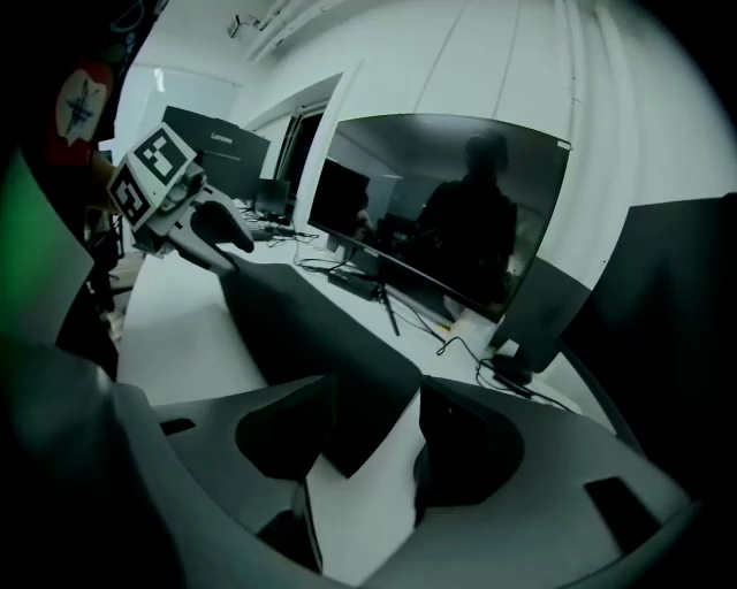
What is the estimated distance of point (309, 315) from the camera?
0.985 ft

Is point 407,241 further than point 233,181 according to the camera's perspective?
No

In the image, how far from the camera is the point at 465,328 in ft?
1.05

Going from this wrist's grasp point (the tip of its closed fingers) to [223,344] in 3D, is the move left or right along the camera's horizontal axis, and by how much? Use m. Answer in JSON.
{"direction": "left", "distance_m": 0.189}

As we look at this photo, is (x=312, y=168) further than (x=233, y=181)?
Yes

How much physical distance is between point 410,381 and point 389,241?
0.29 metres

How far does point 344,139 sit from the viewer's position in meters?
0.42

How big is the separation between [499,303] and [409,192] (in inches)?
11.11

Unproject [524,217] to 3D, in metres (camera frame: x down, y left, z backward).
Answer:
(-0.124, -0.247, -0.223)

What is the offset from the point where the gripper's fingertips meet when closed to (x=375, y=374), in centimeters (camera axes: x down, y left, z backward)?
(6.3, -0.8, -12.6)

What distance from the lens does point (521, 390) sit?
266 mm

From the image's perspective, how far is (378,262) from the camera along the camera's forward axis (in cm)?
52.6

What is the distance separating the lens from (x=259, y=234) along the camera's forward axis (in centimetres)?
55.8

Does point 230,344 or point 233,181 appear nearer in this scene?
point 230,344

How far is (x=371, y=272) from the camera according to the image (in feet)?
1.81

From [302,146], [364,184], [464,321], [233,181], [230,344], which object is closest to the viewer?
[230,344]

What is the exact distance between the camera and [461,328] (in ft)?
1.09

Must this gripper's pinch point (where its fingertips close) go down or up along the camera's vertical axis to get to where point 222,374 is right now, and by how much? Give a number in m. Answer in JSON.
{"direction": "down", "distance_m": 0.038}

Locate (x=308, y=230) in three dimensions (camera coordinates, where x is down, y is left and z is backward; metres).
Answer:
(-0.341, 0.370, -0.889)

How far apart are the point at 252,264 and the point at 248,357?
31.0cm

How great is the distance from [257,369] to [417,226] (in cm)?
36.2

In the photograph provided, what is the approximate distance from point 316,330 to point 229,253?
1.239ft

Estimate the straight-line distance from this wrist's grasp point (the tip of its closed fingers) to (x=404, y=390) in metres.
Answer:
0.15

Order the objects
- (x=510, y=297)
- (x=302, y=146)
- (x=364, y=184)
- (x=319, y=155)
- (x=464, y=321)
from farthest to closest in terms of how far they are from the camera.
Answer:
(x=302, y=146) → (x=319, y=155) → (x=364, y=184) → (x=464, y=321) → (x=510, y=297)

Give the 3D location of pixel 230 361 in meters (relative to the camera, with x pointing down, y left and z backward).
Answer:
(0.082, 0.173, -0.164)

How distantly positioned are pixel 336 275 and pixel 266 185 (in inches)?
39.05

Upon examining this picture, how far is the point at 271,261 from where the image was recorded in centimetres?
44.4
